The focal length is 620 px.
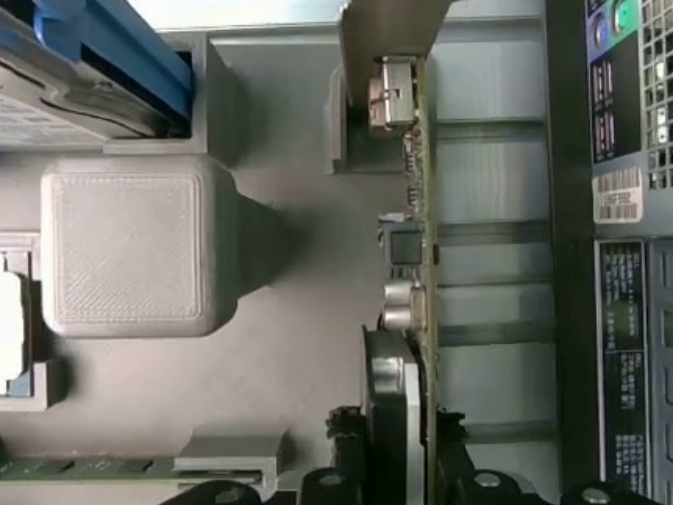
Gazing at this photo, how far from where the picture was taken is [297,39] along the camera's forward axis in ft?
0.790

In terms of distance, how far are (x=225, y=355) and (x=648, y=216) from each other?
0.157 meters

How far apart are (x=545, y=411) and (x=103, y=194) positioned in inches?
7.86

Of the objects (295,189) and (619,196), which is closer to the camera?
(619,196)

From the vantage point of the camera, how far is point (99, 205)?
0.097m

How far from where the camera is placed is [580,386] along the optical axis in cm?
22.5

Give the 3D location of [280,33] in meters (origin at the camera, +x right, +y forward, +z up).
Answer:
(-0.022, 0.241, 0.086)

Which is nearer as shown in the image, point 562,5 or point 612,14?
point 612,14

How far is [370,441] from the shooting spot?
0.134 metres

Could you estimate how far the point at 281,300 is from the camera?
239 mm

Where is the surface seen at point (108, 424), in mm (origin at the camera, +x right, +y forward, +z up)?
(-88, 240, -66)

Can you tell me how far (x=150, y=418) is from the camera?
24.0 centimetres

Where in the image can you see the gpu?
(405, 260)

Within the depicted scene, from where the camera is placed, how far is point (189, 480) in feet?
0.693

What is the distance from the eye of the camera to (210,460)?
21.6 cm

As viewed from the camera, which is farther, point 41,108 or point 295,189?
point 295,189

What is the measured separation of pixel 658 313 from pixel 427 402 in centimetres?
12.6

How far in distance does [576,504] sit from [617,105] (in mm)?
145

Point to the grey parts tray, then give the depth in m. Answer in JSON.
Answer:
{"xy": [281, 386], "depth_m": 0.239}
